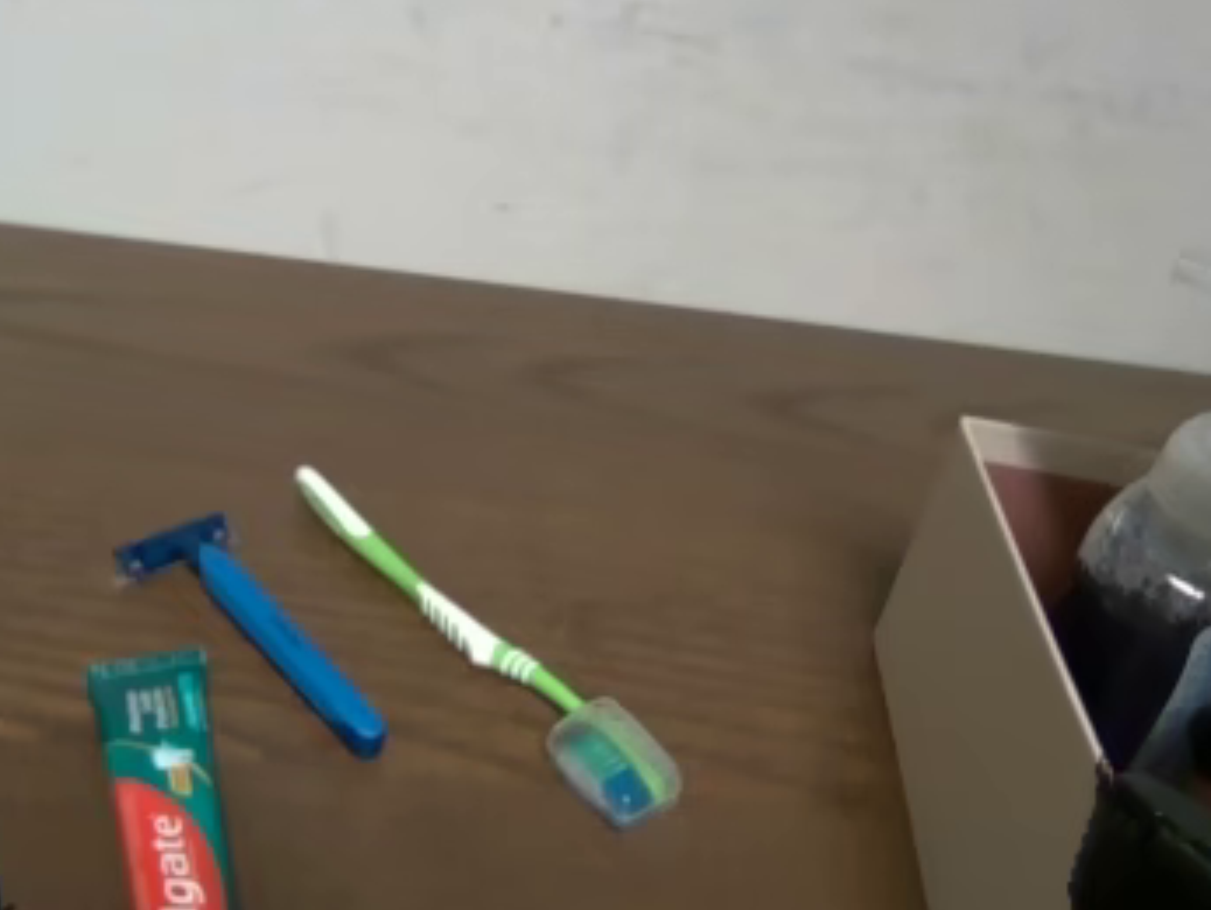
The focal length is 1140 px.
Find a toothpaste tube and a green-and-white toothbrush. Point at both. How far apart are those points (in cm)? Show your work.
Toothpaste tube: pixel (145, 691), depth: about 31.9 cm
Green-and-white toothbrush: pixel (621, 771), depth: about 31.6 cm
Difference in the image plane: about 13.5 cm
Depth difference = 31.9 - 31.6 = 0.3 cm
Distance = sqrt(difference in the image plane^2 + depth difference^2) = sqrt(13.5^2 + 0.3^2) = 13.5 cm
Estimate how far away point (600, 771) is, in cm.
31.6
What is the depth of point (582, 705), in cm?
33.4
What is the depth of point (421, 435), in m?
0.479
